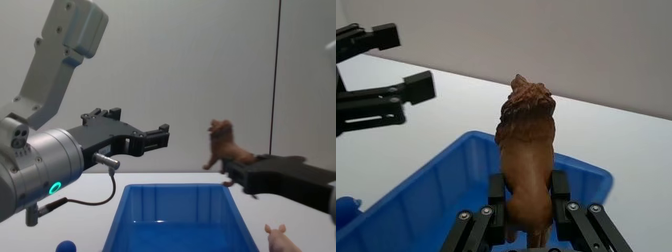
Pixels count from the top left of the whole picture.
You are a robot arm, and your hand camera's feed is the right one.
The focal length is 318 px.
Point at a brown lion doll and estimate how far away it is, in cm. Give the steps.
Pixel: (525, 142)
Edge pixels: (500, 160), (553, 162)
Apparent span = sqrt((553 - 500)^2 + (162 - 160)^2) = 53 px
Physical span ≈ 2.8 cm
Depth = focal length * physical span / apparent span = 318 * 2.8 / 53 = 16.8 cm
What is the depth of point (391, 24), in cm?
26.0
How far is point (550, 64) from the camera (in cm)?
60.7
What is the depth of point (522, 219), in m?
0.15
